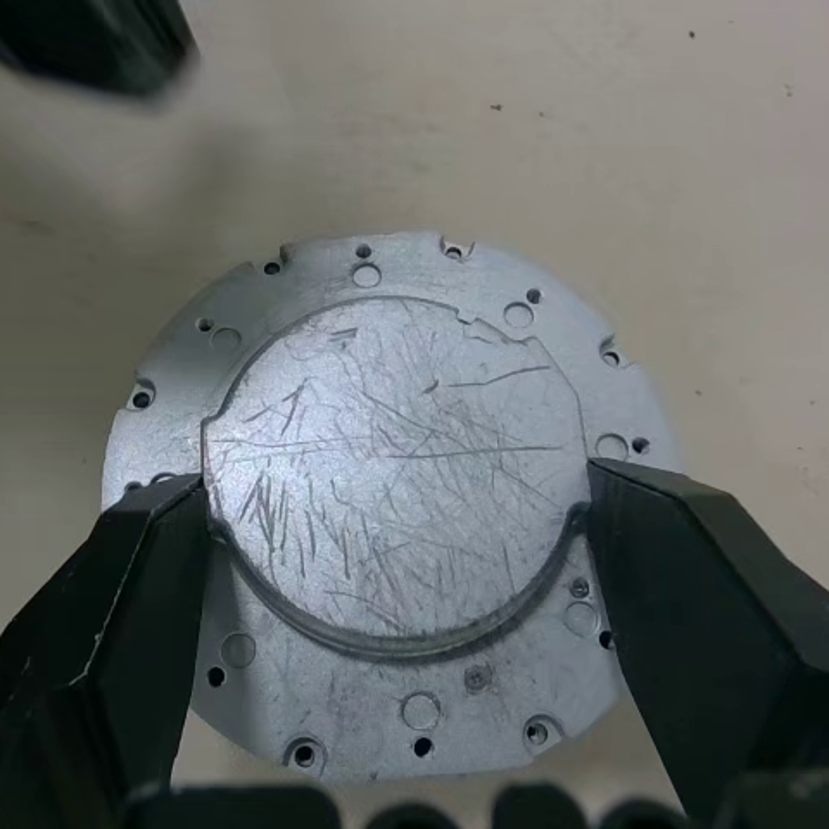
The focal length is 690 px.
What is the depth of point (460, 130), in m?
0.168
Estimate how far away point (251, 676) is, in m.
0.091
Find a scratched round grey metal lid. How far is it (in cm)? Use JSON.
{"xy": [398, 499], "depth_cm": 9.5}
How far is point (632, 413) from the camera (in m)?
0.104
